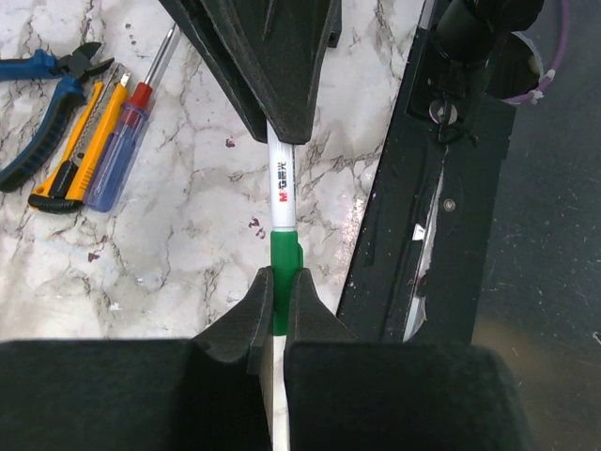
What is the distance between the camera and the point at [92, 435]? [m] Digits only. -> 0.029
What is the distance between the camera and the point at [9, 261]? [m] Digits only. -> 0.292
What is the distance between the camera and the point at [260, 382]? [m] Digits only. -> 0.079
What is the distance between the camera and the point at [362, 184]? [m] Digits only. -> 0.352
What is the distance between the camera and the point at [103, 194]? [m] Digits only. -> 0.299
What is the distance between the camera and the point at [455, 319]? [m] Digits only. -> 0.333
